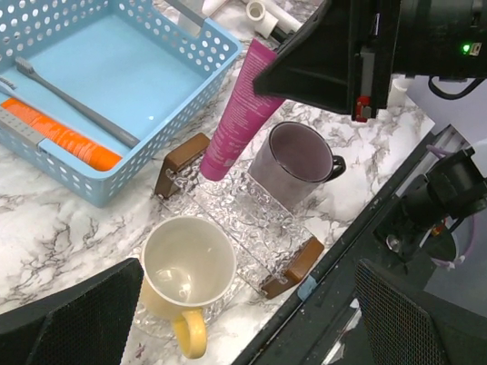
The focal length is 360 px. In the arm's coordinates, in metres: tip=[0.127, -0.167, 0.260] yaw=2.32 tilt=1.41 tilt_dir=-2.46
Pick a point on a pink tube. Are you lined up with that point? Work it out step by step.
Pink tube: pixel (247, 111)
Going straight down, the gripper lands at: (157, 357)
Error right in the image ≈ 0.020 m
Error up in the image ≈ 0.166 m
Image right, in the arm's axes = (cos(yaw), sin(yaw)) = (cos(2.32), sin(2.32)) = (-0.681, 0.732)
Image up, in the arm's axes = (-sin(yaw), cos(yaw)) = (-0.732, -0.681)
Move = error right · image right + error up · image up = 0.020 · (-0.681, 0.732) + 0.166 · (-0.732, -0.681) = (-0.135, -0.098) m
New position = tip + move = (0.127, -0.167) + (-0.135, -0.098) = (-0.008, -0.265) m
Distance to move = √((-0.135)² + (-0.098)²) = 0.167 m
Lined up (within 0.02 m)? 0.167 ≥ 0.02, so no
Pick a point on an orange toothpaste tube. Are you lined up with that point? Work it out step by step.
Orange toothpaste tube: pixel (102, 159)
Going straight down, the gripper lands at: (157, 357)
Error right in the image ≈ -0.093 m
Error up in the image ≈ 0.195 m
Image right, in the arm's axes = (cos(yaw), sin(yaw)) = (cos(2.32), sin(2.32)) = (-0.681, 0.732)
Image up, in the arm's axes = (-sin(yaw), cos(yaw)) = (-0.732, -0.681)
Move = error right · image right + error up · image up = -0.093 · (-0.681, 0.732) + 0.195 · (-0.732, -0.681) = (-0.079, -0.201) m
New position = tip + move = (0.127, -0.167) + (-0.079, -0.201) = (0.048, -0.368) m
Distance to move = √((-0.079)² + (-0.201)²) = 0.216 m
Lined up (within 0.02 m)? 0.216 ≥ 0.02, so no
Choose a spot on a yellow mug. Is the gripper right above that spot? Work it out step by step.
Yellow mug: pixel (189, 259)
Going straight down, the gripper lands at: (157, 357)
Error right in the image ≈ 0.014 m
Error up in the image ≈ 0.092 m
Image right, in the arm's axes = (cos(yaw), sin(yaw)) = (cos(2.32), sin(2.32)) = (-0.681, 0.732)
Image up, in the arm's axes = (-sin(yaw), cos(yaw)) = (-0.732, -0.681)
Move = error right · image right + error up · image up = 0.014 · (-0.681, 0.732) + 0.092 · (-0.732, -0.681) = (-0.077, -0.052) m
New position = tip + move = (0.127, -0.167) + (-0.077, -0.052) = (0.050, -0.219) m
Distance to move = √((-0.077)² + (-0.052)²) = 0.093 m
Lined up (within 0.02 m)? 0.093 ≥ 0.02, so no
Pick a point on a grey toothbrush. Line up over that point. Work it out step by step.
Grey toothbrush: pixel (25, 68)
Going straight down, the gripper lands at: (157, 357)
Error right in the image ≈ -0.200 m
Error up in the image ≈ 0.305 m
Image right, in the arm's axes = (cos(yaw), sin(yaw)) = (cos(2.32), sin(2.32)) = (-0.681, 0.732)
Image up, in the arm's axes = (-sin(yaw), cos(yaw)) = (-0.732, -0.681)
Move = error right · image right + error up · image up = -0.200 · (-0.681, 0.732) + 0.305 · (-0.732, -0.681) = (-0.087, -0.354) m
New position = tip + move = (0.127, -0.167) + (-0.087, -0.354) = (0.040, -0.521) m
Distance to move = √((-0.087)² + (-0.354)²) = 0.365 m
Lined up to begin with (within 0.02 m)? 0.365 ≥ 0.02, so no
